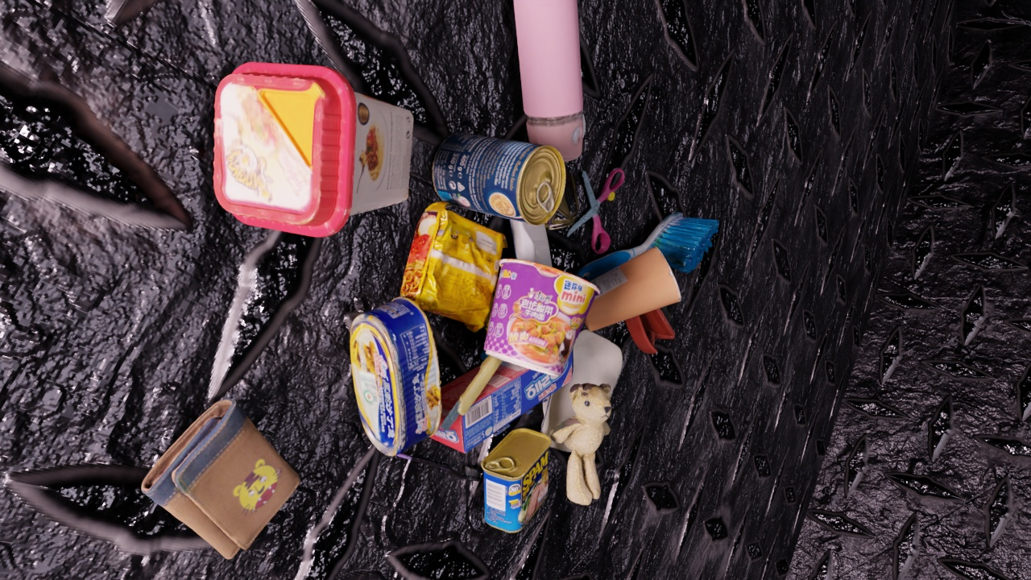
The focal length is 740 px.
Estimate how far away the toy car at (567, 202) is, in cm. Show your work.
Edges: (571, 171), (548, 229)
Real span ≈ 6.9 cm
Span in pixels = √((571 - 548)² + (229 - 171)²) = 62 px
Depth = focal length · real span / span in pixels = 740 · 6.9 / 62 = 82.4 cm
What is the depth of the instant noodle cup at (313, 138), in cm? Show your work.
Edges: (213, 148), (411, 148)
Real span ≈ 15.0 cm
Span in pixels = 411 - 213 = 198 px
Depth = focal length · real span / span in pixels = 740 · 15.0 / 198 = 56.1 cm
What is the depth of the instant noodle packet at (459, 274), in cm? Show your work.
Edges: (465, 217), (439, 315)
Real span ≈ 10.3 cm
Span in pixels = √((465 - 439)² + (315 - 217)²) = 101 px
Depth = focal length · real span / span in pixels = 740 · 10.3 / 101 = 75.5 cm
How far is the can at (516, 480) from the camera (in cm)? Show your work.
Edges: (518, 428), (510, 532)
Real span ≈ 12.8 cm
Span in pixels = √((518 - 510)² + (532 - 428)²) = 104 px
Depth = focal length · real span / span in pixels = 740 · 12.8 / 104 = 91.1 cm
